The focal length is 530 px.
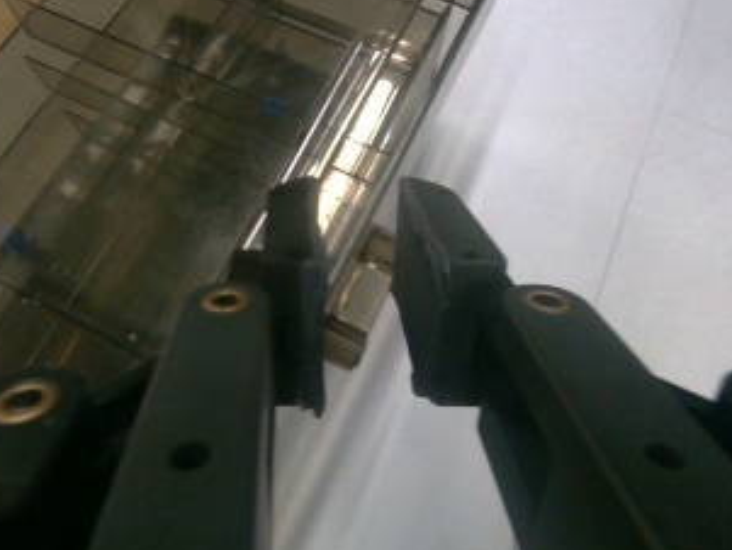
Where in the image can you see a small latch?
(358,300)

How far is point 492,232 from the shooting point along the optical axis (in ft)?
0.747

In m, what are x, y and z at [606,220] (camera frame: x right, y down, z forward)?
(0.102, -0.023, 0.233)

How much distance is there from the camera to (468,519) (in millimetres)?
191

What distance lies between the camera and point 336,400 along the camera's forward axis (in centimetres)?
20.1

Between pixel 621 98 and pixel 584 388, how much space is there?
232 millimetres

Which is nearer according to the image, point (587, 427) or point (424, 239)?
point (587, 427)

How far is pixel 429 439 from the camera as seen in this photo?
199mm

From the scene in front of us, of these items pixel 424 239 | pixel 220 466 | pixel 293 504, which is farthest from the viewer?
pixel 293 504

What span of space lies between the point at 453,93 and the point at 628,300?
0.119 m

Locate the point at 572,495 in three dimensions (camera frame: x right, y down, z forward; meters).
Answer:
(0.023, 0.024, 0.060)

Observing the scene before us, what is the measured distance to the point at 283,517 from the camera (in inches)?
7.33

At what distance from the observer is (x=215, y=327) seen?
7.3 cm

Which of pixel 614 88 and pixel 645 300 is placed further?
pixel 614 88

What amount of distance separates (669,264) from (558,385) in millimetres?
194

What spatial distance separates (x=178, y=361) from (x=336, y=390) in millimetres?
141

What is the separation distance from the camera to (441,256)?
86mm

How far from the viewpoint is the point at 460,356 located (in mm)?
89
